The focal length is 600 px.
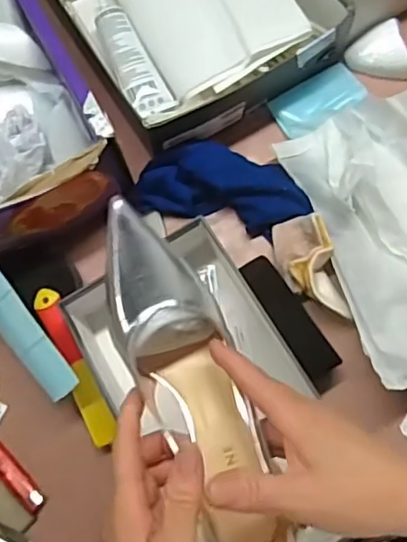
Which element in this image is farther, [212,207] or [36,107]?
[212,207]

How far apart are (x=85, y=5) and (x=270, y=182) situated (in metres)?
0.334

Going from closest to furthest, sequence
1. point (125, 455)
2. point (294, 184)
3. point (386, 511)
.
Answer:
1. point (386, 511)
2. point (125, 455)
3. point (294, 184)

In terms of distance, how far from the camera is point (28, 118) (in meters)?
0.584

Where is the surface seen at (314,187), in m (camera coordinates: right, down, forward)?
(0.116, -0.088, 0.617)

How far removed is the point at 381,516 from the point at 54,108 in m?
0.451

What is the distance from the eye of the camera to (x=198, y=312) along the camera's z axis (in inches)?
16.43

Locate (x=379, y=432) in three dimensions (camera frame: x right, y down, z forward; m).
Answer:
(0.171, 0.154, 0.592)

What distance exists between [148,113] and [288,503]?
467mm

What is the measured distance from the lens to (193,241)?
2.043ft

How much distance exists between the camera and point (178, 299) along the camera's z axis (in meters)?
0.420

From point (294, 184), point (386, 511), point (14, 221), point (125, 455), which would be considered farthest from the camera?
point (294, 184)

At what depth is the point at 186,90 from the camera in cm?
67.4

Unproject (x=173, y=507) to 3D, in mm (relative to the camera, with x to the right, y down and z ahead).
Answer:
(-16, 127, 344)

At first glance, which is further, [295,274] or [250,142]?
[250,142]

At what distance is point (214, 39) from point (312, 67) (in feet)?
0.384

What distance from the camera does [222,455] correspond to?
412 millimetres

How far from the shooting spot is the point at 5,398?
63.0cm

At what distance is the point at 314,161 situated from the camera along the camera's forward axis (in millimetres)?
629

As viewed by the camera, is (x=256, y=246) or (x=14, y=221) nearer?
(x=14, y=221)

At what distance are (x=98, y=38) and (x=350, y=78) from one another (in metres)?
0.302

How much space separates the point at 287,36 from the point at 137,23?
181 mm

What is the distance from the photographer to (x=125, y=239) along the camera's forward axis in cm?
40.3
